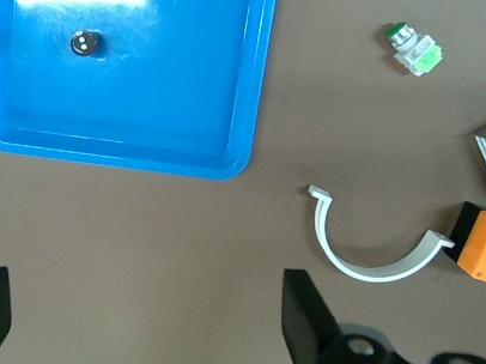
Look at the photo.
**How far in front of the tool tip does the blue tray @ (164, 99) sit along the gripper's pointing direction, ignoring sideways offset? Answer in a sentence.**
The along-axis distance from the fingertips to the blue tray @ (164, 99) works out to 420 mm.

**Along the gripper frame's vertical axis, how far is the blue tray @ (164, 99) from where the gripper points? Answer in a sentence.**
For the arm to point straight at the blue tray @ (164, 99), its up/down shift in the gripper's own frame is 51 mm up.

